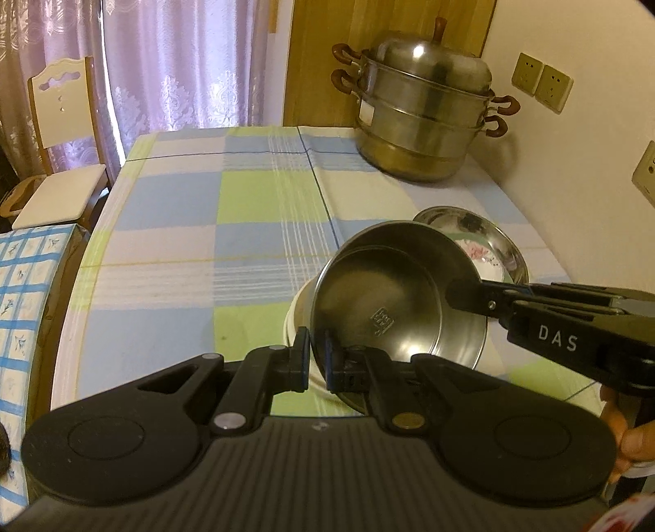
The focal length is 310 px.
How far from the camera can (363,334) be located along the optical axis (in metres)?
0.198

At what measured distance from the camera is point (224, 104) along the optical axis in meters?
1.394

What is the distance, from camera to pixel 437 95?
447 millimetres

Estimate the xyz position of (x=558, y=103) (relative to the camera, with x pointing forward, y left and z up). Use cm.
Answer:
(43.0, -50.4, 32.9)

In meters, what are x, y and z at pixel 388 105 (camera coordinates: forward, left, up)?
(0.493, -0.125, 0.279)

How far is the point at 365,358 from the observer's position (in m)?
0.102

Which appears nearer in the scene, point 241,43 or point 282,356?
point 282,356

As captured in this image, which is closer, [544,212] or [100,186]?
[544,212]

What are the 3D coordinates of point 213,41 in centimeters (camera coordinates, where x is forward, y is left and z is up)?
(112.2, 50.8, 104.3)

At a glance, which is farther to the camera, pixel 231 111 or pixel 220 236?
pixel 231 111

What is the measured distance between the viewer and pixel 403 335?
0.200m

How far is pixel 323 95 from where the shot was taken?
0.655 metres

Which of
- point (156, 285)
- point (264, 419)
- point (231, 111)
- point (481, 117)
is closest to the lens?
point (264, 419)

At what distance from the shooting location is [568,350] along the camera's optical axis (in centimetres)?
8.6

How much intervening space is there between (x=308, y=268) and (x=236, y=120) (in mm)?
1364

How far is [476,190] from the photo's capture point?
61.9cm

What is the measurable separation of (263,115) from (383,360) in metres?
1.585

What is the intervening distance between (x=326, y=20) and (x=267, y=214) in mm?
458

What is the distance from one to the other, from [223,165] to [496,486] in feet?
1.984

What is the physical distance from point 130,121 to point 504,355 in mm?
1813

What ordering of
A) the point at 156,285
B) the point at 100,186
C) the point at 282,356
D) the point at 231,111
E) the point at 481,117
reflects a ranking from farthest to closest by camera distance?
the point at 231,111 > the point at 100,186 > the point at 481,117 > the point at 156,285 > the point at 282,356

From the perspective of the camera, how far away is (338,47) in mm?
510

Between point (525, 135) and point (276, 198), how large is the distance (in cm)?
58.5
